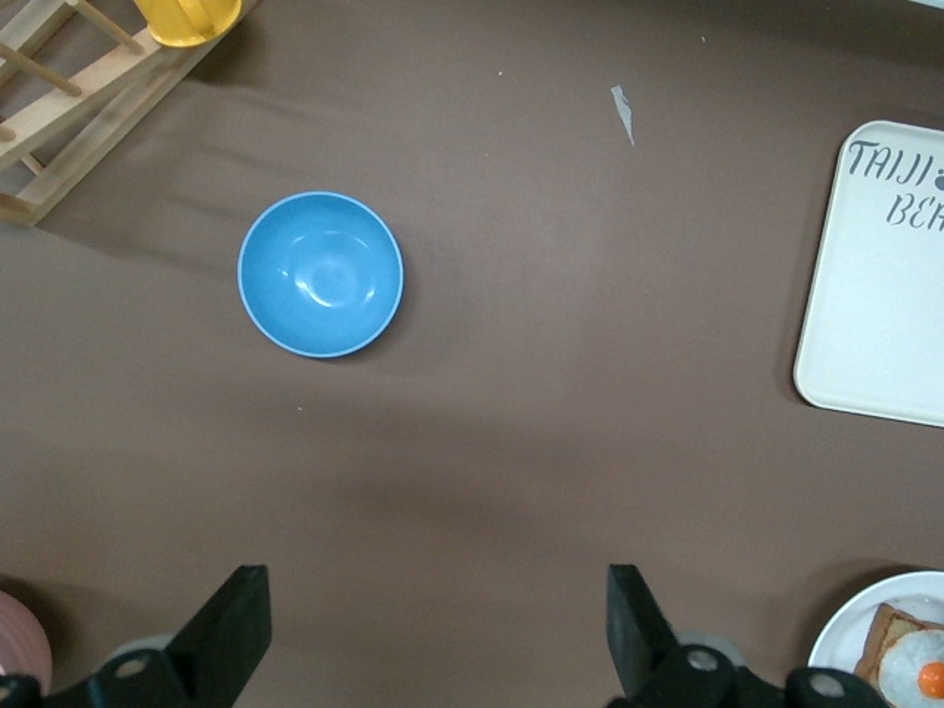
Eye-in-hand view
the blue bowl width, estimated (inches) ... 5.3
